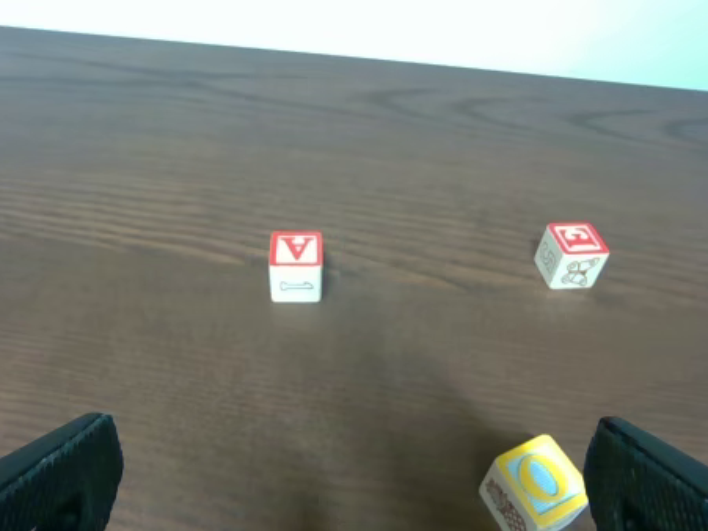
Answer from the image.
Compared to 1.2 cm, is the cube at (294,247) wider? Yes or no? Yes
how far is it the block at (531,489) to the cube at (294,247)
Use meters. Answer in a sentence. A straight line from the block at (531,489) to the cube at (294,247) would be 0.173 m long.
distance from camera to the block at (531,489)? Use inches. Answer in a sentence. The block at (531,489) appears at a camera distance of 7.9 in.
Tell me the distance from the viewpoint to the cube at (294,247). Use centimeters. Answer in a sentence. Relative to the camera, the cube at (294,247) sits at a depth of 29.8 cm.
